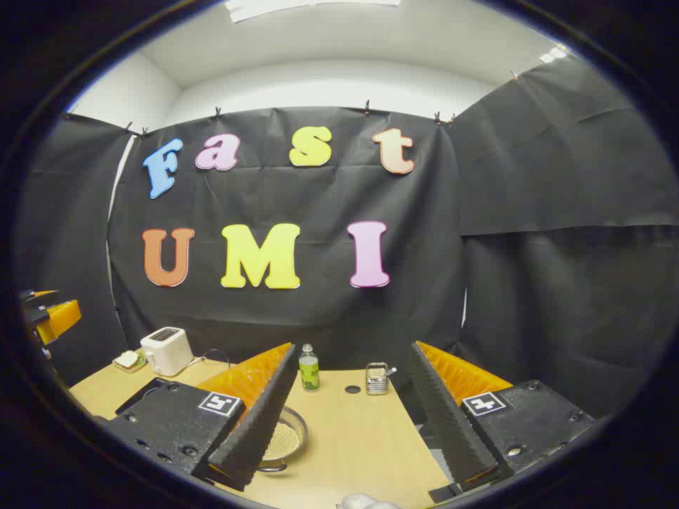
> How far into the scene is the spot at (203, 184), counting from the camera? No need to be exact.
35 inches, roughly.
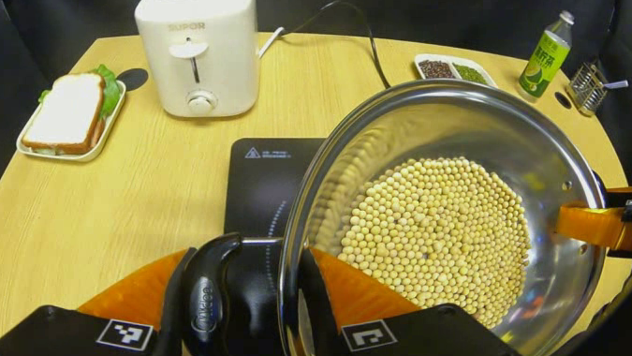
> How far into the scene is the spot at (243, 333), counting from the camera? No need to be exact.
7 inches, roughly.
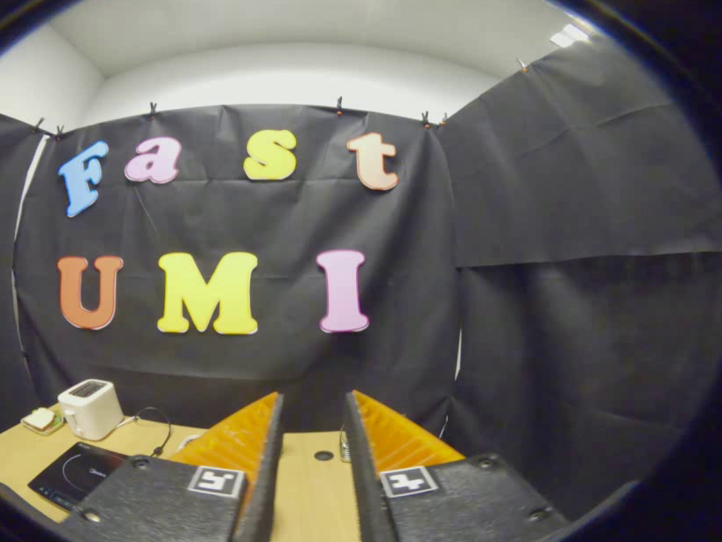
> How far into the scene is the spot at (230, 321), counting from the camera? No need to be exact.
34 inches, roughly.
